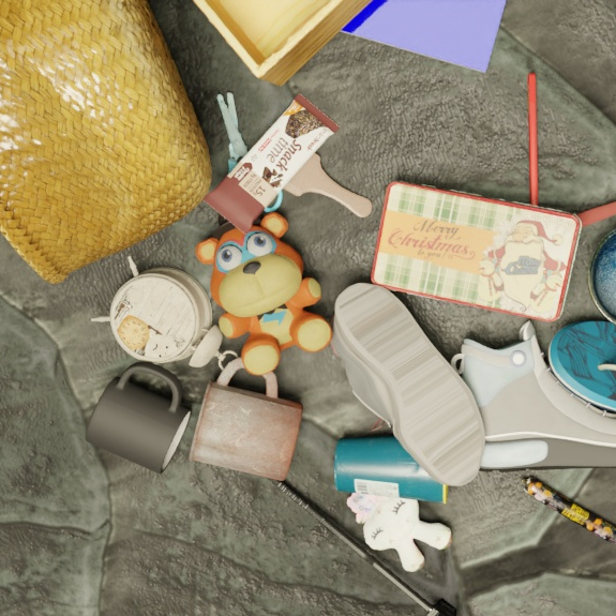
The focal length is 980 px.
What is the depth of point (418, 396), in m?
0.99
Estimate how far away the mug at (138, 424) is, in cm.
105.6
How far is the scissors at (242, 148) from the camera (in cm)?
103.9
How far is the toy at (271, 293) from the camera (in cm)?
102.8
